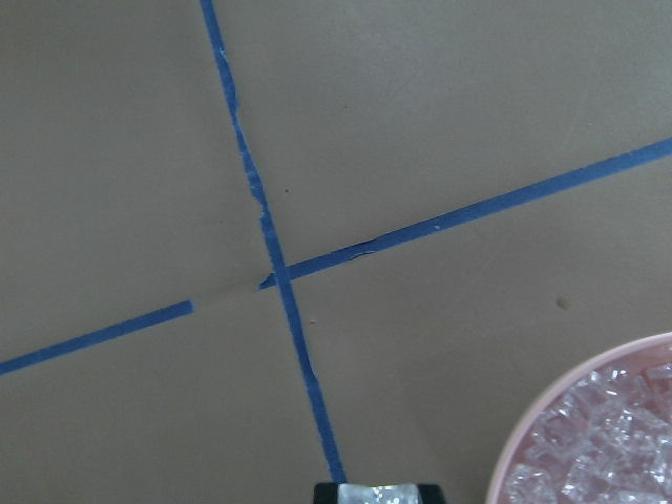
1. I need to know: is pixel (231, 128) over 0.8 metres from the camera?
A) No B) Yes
A
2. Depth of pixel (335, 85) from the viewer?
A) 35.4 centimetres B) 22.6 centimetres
A
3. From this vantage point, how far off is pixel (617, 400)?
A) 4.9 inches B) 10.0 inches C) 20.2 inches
B
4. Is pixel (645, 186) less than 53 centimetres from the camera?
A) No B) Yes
B
